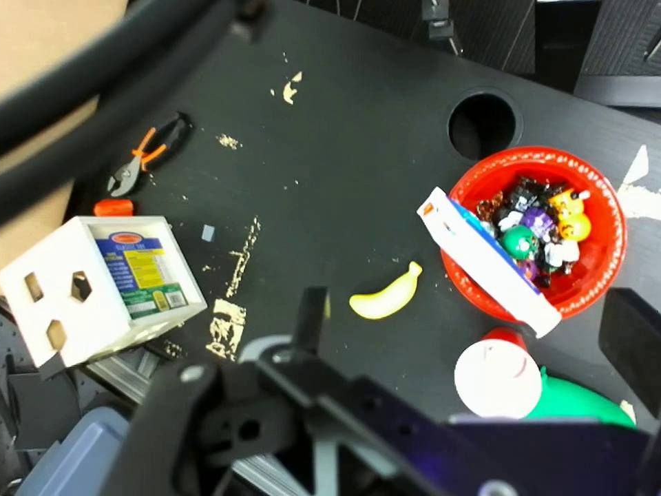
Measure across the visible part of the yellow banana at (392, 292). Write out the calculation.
Actual span ≈ 8.1 cm
Edge pixels: (357, 313), (417, 279)
Span in the image = √((417 − 357)² + (313 − 279)²) = 69 px
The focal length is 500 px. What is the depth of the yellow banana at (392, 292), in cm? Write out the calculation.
Distance from the camera = focal length × actual span / span in the image = 500 × 8.1 / 69 = 58.7 cm
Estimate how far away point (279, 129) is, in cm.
62.9
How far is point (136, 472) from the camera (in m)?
0.082
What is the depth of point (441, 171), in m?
0.572
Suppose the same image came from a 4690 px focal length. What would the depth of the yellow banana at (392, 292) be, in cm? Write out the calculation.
Distance from the camera = focal length × actual span / span in the image = 4690 × 8.1 / 69 = 550.6 cm
